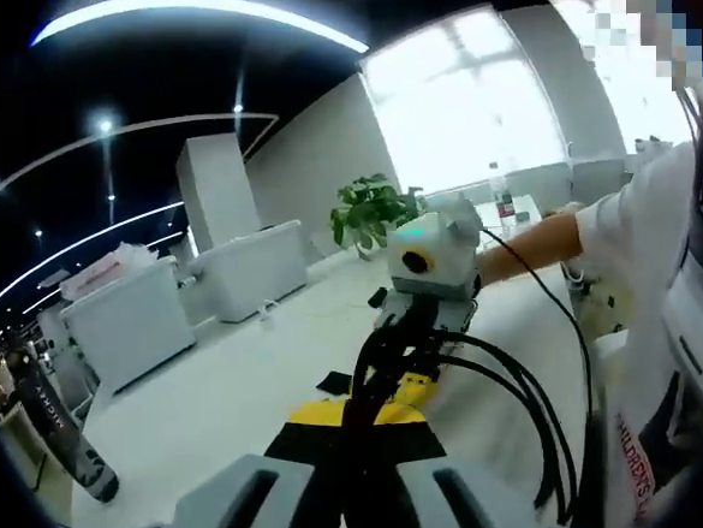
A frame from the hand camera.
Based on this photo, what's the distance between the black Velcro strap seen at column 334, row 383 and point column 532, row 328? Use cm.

approximately 26.2 cm

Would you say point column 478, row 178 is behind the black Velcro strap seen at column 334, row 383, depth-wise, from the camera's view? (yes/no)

yes

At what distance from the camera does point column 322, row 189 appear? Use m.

approximately 3.328 m

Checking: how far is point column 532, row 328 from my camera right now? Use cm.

approximately 24.5 cm

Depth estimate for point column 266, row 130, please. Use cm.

approximately 353.8 cm

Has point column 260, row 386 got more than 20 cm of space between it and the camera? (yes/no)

yes

